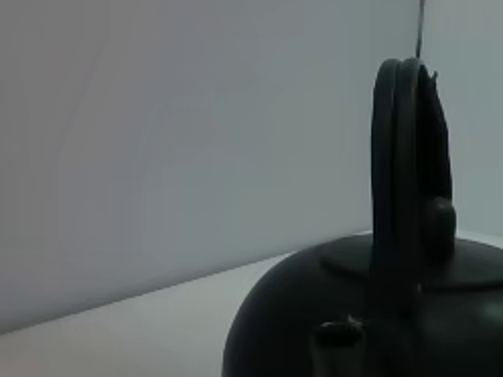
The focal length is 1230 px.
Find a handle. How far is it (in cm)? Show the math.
Position in the image: (414, 209)
Opposite edges: (413, 59), (413, 305)
Apparent size = 305 - 59 = 246 px
Physical size ≈ 8.3 cm
Depth = focal length × physical size / apparent size = 1230 × 8.3 / 246 = 41.5 cm
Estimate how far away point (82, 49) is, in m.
0.60
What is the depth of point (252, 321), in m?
0.41
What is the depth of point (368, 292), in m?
0.39
